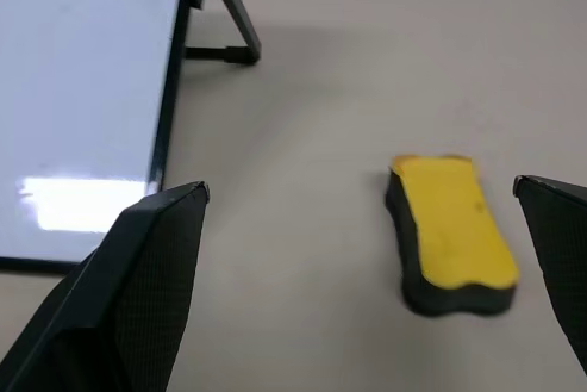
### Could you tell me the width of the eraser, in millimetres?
about 40 mm

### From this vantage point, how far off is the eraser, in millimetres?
about 184 mm

